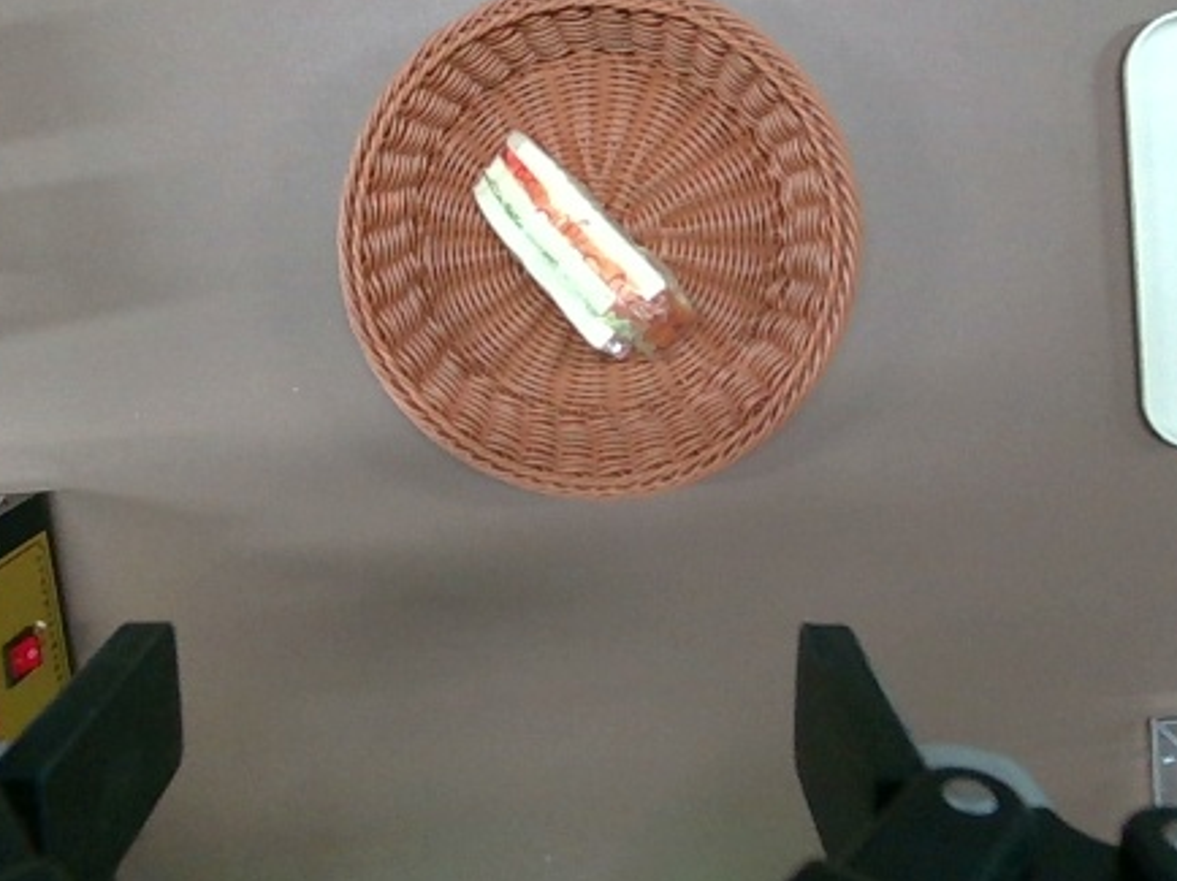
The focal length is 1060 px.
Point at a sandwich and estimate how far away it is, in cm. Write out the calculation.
Position in the image: (573, 245)
Opposite edges: (493, 161), (660, 346)
Span in pixels = sqrt((660 - 493)^2 + (346 - 161)^2) = 249 px
Real span ≈ 14.3 cm
Depth = focal length * real span / span in pixels = 1060 * 14.3 / 249 = 60.9 cm
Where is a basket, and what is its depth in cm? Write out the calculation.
Position in the image: (419, 220)
Opposite edges: (340, 237), (861, 237)
Span in pixels = 861 - 340 = 521 px
Real span ≈ 29.4 cm
Depth = focal length * real span / span in pixels = 1060 * 29.4 / 521 = 59.8 cm
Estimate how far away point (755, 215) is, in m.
0.630
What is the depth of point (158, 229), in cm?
65.2
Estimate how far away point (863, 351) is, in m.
0.651
